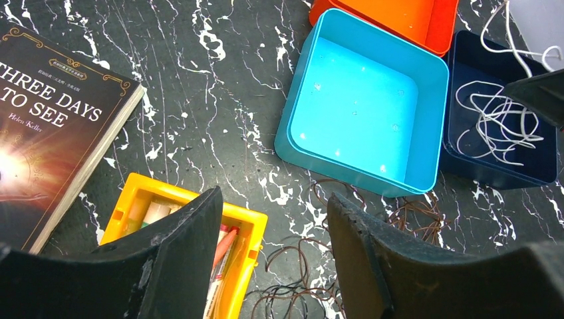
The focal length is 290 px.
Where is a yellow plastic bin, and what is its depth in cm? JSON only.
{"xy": [145, 189], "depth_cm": 22.8}
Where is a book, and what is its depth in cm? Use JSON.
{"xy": [69, 101], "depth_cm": 28.5}
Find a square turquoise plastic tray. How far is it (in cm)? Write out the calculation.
Position in the image: (359, 134)
Endpoints: (346, 181), (396, 36)
Apparent span = sqrt((396 - 346)**2 + (181 - 36)**2) = 153 px
Physical span ~ 19.3 cm
Depth = focal length * physical span / apparent span = 290 * 19.3 / 153 = 36.6 cm
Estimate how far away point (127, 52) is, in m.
0.32
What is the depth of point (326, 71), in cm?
38.4
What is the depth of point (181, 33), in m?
0.34
